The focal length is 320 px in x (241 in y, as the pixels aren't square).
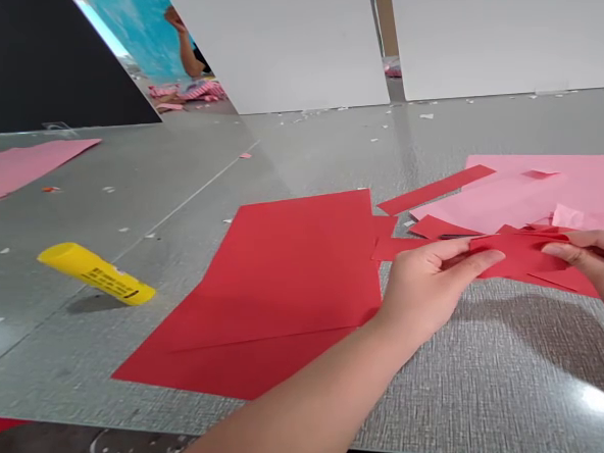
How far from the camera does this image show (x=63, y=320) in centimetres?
46.8

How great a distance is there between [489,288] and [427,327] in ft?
0.447

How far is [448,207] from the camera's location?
409 mm

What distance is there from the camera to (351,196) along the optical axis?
1.664ft

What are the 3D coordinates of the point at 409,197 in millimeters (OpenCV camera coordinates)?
(160, -59, 463)

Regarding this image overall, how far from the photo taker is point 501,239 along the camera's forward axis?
7.91 inches

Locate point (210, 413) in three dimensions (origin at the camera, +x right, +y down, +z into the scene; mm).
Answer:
(-68, 199, 295)

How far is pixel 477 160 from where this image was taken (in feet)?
1.616

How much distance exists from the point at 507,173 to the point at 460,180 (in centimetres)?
7.5

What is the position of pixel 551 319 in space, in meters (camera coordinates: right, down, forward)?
(0.221, 0.113, 0.236)

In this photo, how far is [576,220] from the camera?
12.16 inches

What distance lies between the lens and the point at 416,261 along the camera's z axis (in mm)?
212

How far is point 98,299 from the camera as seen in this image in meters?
0.482

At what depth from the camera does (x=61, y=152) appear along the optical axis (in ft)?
3.426

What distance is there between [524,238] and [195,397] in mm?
321

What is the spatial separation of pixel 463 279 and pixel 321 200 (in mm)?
345

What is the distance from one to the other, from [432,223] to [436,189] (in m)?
0.107
